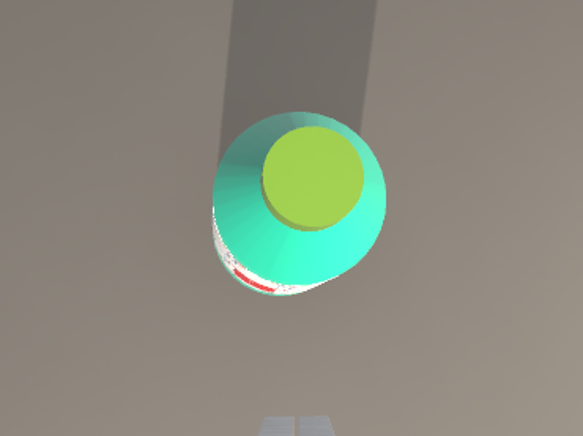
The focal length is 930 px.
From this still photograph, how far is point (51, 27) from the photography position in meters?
0.41

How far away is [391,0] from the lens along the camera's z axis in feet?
1.39

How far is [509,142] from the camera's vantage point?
41.9cm

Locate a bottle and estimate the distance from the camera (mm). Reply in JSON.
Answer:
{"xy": [295, 203], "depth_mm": 271}

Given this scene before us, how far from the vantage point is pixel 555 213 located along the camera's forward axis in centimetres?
41.6

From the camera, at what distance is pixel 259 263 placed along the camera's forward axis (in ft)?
1.00
